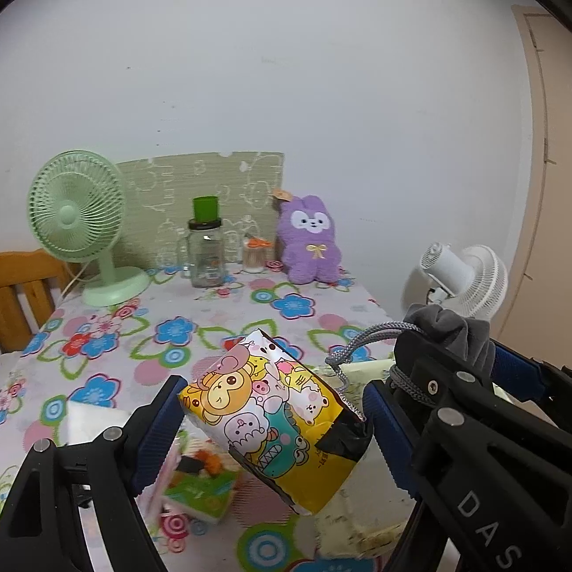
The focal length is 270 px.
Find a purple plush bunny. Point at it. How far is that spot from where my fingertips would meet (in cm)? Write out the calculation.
Where the fingertips would meet: pixel (274, 378), depth ≈ 13.1 cm
Purple plush bunny: pixel (309, 239), depth ≈ 57.3 cm
Forward = object depth - fingertip depth = 57.3 - 13.1 = 44.2 cm
Right of the fingertips ≈ 7.6 cm
Down from the fingertips ≈ -18.3 cm
Distance = √(forward² + right² + down²) = √(44.2² + 7.6² + (-18.3)²) = 48.4 cm
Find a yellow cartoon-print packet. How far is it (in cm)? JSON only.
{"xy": [272, 413], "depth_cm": 9.6}
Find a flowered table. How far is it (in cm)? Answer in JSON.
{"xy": [200, 309], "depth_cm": 49.0}
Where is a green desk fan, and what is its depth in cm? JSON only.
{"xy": [82, 229], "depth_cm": 36.9}
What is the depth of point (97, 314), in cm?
46.0
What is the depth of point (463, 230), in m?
0.770
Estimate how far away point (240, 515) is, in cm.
19.2
